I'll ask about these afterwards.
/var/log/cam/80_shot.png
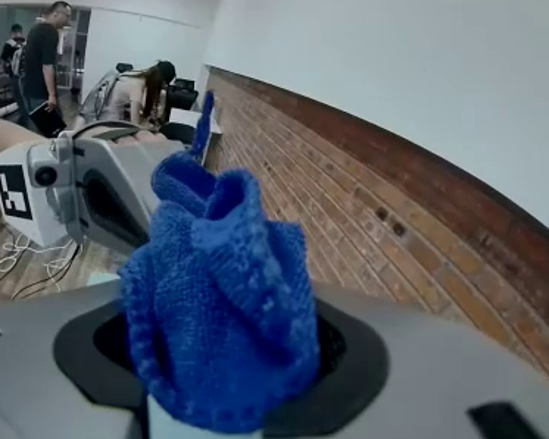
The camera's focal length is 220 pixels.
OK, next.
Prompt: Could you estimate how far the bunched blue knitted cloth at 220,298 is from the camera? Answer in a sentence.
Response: The bunched blue knitted cloth at 220,298 sits about 78 millimetres away.

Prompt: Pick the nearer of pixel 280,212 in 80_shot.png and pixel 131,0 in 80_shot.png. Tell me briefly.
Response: Looks like pixel 280,212 in 80_shot.png.

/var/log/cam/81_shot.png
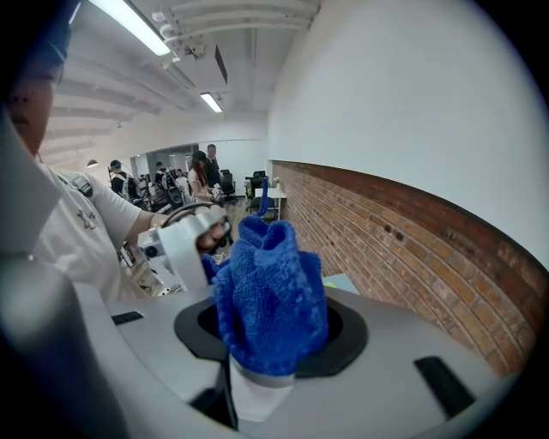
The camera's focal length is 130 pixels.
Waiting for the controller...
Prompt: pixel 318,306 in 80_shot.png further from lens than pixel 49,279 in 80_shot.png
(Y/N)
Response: N

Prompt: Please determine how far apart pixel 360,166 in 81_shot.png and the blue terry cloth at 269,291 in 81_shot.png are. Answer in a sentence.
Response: I'd say 621 millimetres.

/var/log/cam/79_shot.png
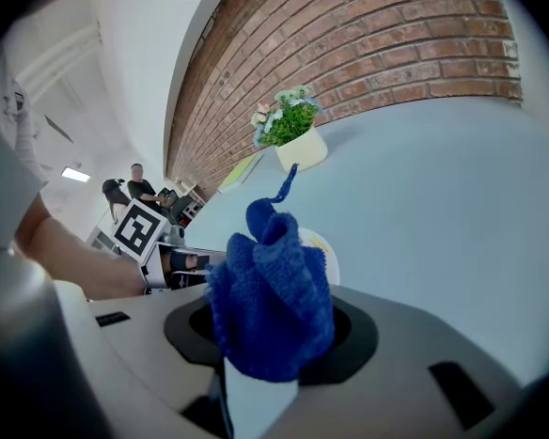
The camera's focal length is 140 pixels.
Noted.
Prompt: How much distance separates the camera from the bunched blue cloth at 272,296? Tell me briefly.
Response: Somewhere near 69 millimetres.

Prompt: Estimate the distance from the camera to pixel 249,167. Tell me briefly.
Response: Close to 600 millimetres.

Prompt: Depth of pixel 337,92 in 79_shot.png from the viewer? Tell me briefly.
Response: Looks like 363 millimetres.

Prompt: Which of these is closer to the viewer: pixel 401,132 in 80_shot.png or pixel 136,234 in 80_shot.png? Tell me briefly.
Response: Looks like pixel 136,234 in 80_shot.png.

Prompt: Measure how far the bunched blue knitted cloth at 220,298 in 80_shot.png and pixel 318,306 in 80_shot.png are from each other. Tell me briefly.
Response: roughly 37 millimetres

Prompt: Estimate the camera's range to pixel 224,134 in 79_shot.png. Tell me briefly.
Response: Looks like 868 millimetres.

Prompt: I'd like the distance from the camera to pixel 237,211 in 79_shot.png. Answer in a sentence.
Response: I'd estimate 407 millimetres.

